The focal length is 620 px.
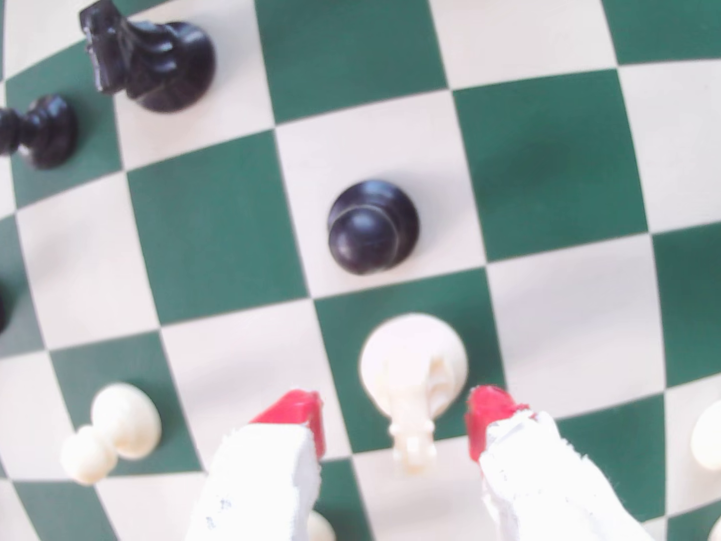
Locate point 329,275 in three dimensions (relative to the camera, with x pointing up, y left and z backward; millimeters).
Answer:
(-1, 7, -130)

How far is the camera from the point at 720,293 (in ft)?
0.400

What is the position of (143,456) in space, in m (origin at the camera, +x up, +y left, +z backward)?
(-0.047, 0.056, -0.141)

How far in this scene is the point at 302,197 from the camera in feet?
0.420

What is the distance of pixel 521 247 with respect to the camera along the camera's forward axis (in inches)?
4.93

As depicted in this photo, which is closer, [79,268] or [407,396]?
[407,396]

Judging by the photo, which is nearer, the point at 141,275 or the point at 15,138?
the point at 15,138

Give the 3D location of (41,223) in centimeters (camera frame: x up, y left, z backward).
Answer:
(1.2, 8.2, -13.5)

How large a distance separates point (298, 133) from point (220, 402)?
0.206ft

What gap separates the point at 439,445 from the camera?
0.437 feet

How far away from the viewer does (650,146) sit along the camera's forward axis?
119 mm

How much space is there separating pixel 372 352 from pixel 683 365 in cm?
7.2

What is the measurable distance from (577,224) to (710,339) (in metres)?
0.044

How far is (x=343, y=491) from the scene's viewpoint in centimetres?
13.7

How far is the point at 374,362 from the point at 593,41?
0.083 m

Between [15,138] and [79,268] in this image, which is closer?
[15,138]

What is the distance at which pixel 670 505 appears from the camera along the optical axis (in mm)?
130

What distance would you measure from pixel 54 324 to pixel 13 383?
27 millimetres

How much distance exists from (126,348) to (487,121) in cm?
9.7

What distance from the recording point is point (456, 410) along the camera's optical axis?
0.132m

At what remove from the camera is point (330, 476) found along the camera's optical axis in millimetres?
137
